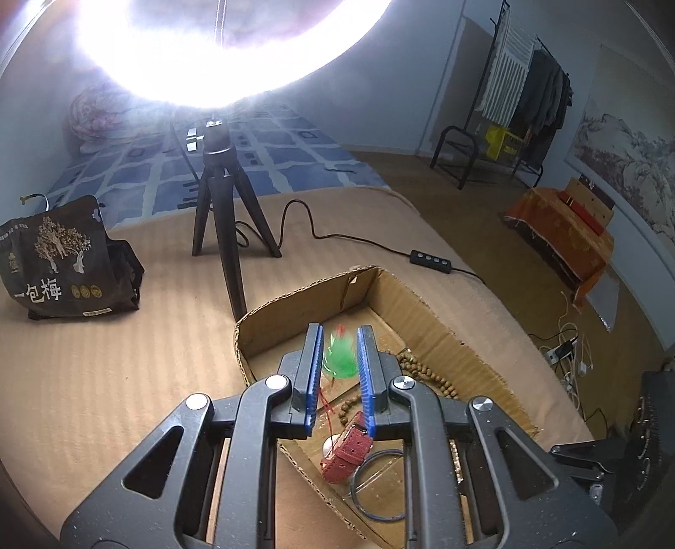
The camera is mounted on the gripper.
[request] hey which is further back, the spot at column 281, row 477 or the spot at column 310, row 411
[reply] the spot at column 281, row 477
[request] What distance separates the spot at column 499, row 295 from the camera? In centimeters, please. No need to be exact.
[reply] 90 cm
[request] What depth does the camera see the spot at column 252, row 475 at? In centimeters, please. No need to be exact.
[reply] 4 cm
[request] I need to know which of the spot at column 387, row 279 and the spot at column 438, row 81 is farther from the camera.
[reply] the spot at column 438, row 81
